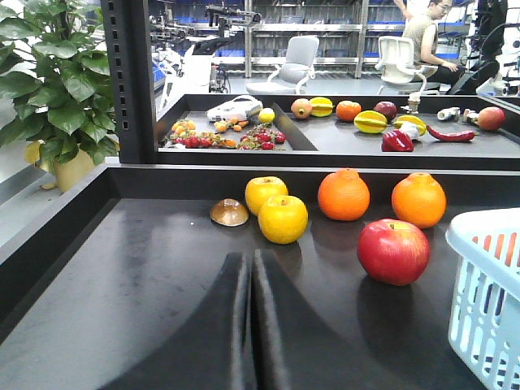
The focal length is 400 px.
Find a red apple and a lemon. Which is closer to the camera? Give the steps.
Red apple: pixel (392, 245), depth ≈ 53.8 cm
Lemon: pixel (266, 115), depth ≈ 139.3 cm
Compare the depths: 53.8 < 139.3
Closer: red apple
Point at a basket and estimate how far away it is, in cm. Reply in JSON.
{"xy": [484, 320], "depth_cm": 38.9}
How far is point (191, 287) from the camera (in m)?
0.56
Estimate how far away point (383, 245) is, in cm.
54.3
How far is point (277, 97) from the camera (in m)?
1.57
